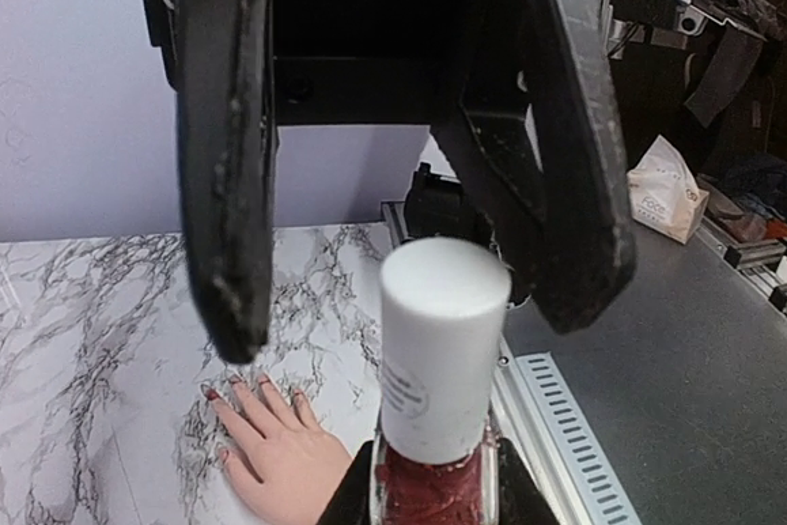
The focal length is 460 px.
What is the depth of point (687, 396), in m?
0.393
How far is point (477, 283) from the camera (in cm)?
5.1
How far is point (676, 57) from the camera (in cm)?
112.4
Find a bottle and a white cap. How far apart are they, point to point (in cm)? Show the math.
Bottle: at (434, 478), depth ≈ 5.9 cm
White cap: at (446, 287), depth ≈ 5.0 cm
Difference across the image ≈ 3.0 cm
Depth difference = 5.9 - 5.0 = 0.9 cm
Distance = √(difference across the image² + depth difference²) = √(3.0² + 0.9²) = 3.1 cm
